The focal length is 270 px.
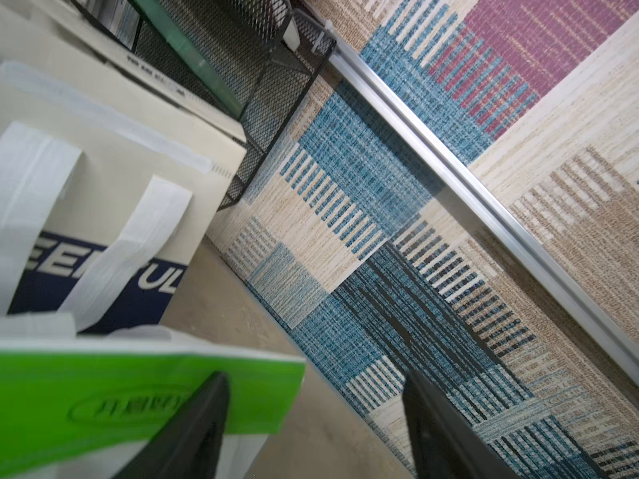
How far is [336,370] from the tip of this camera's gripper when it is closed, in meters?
0.477

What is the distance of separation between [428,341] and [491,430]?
6.99 inches

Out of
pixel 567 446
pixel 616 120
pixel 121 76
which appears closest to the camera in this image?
pixel 121 76

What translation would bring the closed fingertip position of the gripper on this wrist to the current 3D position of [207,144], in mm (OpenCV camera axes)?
(-71, -107, 75)

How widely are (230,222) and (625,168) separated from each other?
573mm

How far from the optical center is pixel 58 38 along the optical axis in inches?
4.76

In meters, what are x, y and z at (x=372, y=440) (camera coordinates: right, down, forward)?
(0.096, 0.342, 0.496)

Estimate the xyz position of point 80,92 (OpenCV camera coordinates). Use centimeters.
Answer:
(-11.8, -6.8, 13.0)

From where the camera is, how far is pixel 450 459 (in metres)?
0.066

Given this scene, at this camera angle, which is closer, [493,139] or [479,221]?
[493,139]

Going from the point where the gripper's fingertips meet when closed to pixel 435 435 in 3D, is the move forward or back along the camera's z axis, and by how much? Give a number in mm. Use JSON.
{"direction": "back", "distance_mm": 23}

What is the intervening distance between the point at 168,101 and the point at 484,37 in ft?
1.224

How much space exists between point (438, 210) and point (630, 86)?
9.00 inches

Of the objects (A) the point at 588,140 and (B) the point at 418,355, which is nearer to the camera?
(A) the point at 588,140

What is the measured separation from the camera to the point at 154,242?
16.8 cm

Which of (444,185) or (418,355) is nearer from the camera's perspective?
(444,185)

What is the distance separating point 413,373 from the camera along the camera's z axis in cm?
9.3

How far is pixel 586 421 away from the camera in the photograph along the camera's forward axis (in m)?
0.414

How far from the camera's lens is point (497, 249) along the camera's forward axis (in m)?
0.395

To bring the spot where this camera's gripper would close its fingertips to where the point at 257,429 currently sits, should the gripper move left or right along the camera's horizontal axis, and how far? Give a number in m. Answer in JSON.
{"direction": "left", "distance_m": 0.025}

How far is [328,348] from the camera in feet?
1.729

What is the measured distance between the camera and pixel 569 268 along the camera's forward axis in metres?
0.370

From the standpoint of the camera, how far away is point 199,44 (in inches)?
17.87

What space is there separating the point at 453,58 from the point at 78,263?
0.437 metres

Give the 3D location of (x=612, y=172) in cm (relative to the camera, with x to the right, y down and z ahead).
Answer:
(35.1, -7.5, 32.8)

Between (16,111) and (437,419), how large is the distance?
0.204 meters

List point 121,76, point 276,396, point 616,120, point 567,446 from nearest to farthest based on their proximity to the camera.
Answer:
point 276,396 → point 121,76 → point 616,120 → point 567,446
